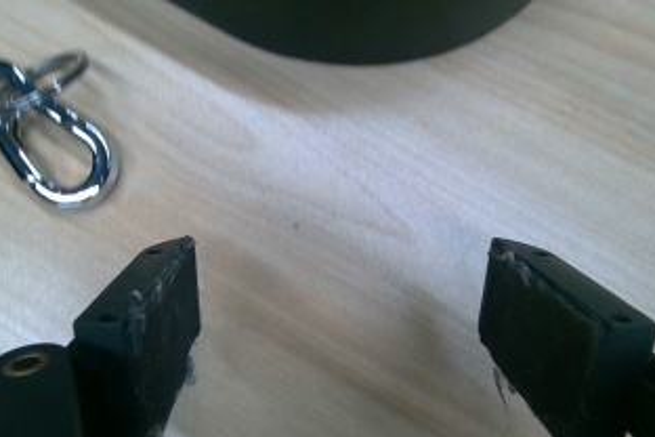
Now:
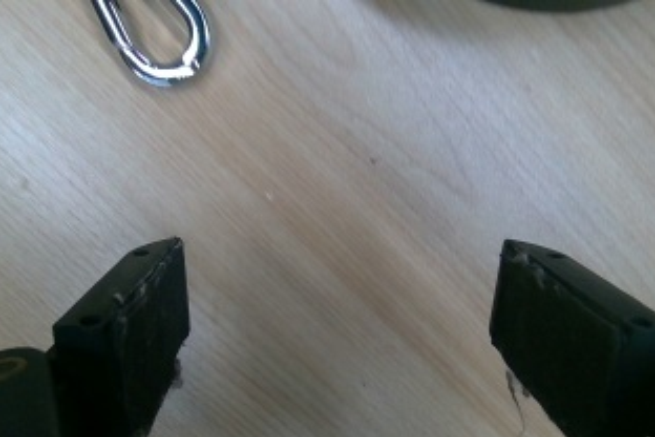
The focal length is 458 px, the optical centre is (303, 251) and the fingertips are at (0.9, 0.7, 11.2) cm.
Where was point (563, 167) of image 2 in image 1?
[489, 182]
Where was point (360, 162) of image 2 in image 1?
[283, 230]
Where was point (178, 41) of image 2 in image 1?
[85, 167]
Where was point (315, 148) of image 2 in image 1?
[235, 228]
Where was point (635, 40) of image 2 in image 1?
[507, 61]
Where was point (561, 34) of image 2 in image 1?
[439, 73]
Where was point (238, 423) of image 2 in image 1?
out of view
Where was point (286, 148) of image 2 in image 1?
[206, 235]
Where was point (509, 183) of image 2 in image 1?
[440, 212]
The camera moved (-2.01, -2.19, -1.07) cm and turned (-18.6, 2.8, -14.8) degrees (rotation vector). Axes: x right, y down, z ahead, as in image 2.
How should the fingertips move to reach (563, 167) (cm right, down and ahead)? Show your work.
In image 1: (489, 182)
Lens distortion: small
Without the rotation = (489, 182) rotated by (18.6, -2.8, 14.8) degrees = (511, 75)
Disparity in y = 75 - 167 = -92 px
Pixels from centre = 75 - 251 = -176 px
Depth = (focal length × move down - pixels from centre × move ahead) / disparity = (458 × (-2.19) - (-176) × (-1.07)) / (-92) = (-1003.02 - 188.32) / (-92) = -1191.34 / (-92) = 12.9 cm
Right of the camera = (x - centre x) × depth / focal length = (563 - 303) × 12.9 / 458 = 7.3 cm
Down from the camera = (y - centre y) × depth / focal length = (167 - 251) × 12.9 / 458 = -2.4 cm
Offset = (right, down, depth) - fingertips = (7.3, -2.4, 12.9) - (0.9, 0.7, 11.2) = (6.4, -3.1, 1.7) cm
Is that point where the fingertips would close? no
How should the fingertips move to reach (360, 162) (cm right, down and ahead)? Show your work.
In image 1: (283, 230)
Lens distortion: small
Without the rotation = (283, 230) rotated by (18.6, -2.8, 14.8) degrees = (285, 67)
Disparity in y = 67 - 162 = -95 px
Pixels from centre = 67 - 251 = -184 px
Depth = (focal length × move down - pixels from centre × move ahead) / disparity = (458 × (-2.19) - (-184) × (-1.07)) / (-95) = (-1003.02 - 196.88) / (-95) = -1199.9 / (-95) = 12.6 cm
Right of the camera = (x - centre x) × depth / focal length = (360 - 303) × 12.6 / 458 = 1.6 cm
Down from the camera = (y - centre y) × depth / focal length = (162 - 251) × 12.6 / 458 = -2.4 cm
Offset = (right, down, depth) - fingertips = (1.6, -2.4, 12.6) - (0.9, 0.7, 11.2) = (0.7, -3.1, 1.4) cm
Is that point where the fingertips would close? no
